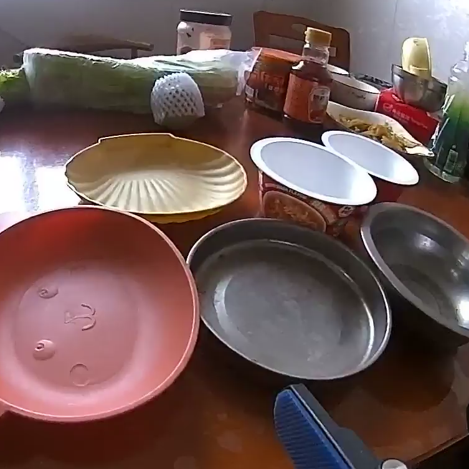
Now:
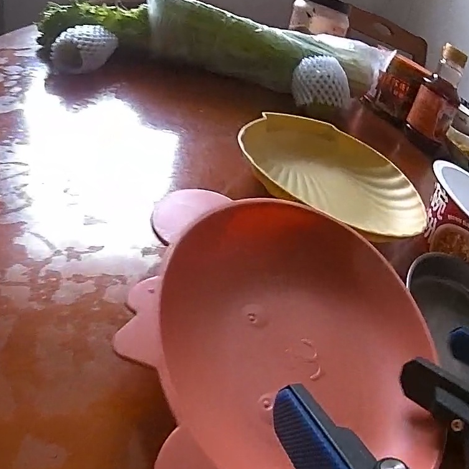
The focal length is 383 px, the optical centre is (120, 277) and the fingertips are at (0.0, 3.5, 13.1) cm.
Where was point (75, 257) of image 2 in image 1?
out of view
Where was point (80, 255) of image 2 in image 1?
out of view
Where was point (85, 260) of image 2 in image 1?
out of view
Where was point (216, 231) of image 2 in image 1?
[18, 236]
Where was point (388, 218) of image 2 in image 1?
[214, 200]
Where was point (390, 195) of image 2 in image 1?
[221, 181]
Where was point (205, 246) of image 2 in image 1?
[8, 247]
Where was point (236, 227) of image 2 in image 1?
[31, 232]
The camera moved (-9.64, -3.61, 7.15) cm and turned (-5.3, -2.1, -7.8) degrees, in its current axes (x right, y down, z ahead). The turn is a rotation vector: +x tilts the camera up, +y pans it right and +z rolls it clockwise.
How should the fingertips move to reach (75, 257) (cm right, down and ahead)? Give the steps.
Match in image 1: out of view, so can't triangulate
Depth by eye: about 18.4 cm
Right of the camera = (x - centre x) * depth / focal length = (75 - 120) * 18.4 / 383 = -2.2 cm
Down from the camera = (y - centre y) * depth / focal length = (257 - 277) * 18.4 / 383 = -1.0 cm
Offset = (right, down, depth) - fingertips = (-2.2, -1.0, 18.4) - (0.0, 3.5, 13.1) = (-2.2, -4.5, 5.3) cm
Is that point where the fingertips would close? no
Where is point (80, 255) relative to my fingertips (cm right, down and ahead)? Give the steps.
Match in image 1: out of view, so can't triangulate
Depth by eye: about 18.5 cm
Right of the camera = (x - centre x) * depth / focal length = (80 - 120) * 18.5 / 383 = -1.9 cm
Down from the camera = (y - centre y) * depth / focal length = (255 - 277) * 18.5 / 383 = -1.1 cm
Offset = (right, down, depth) - fingertips = (-1.9, -1.1, 18.5) - (0.0, 3.5, 13.1) = (-1.9, -4.6, 5.4) cm
Is that point where the fingertips would close? no
